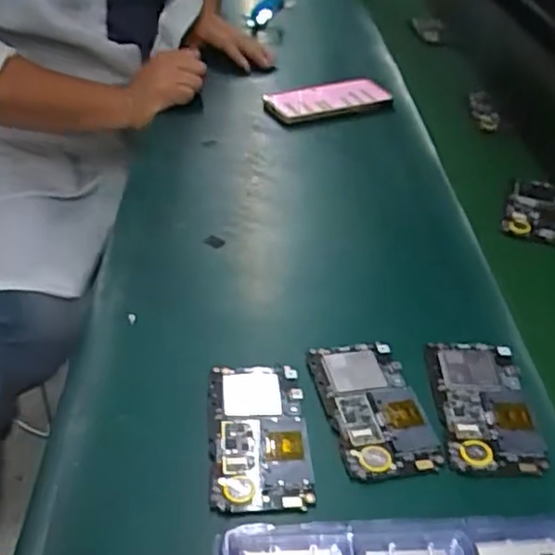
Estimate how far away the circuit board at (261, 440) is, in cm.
45.5
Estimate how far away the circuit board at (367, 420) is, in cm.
47.3
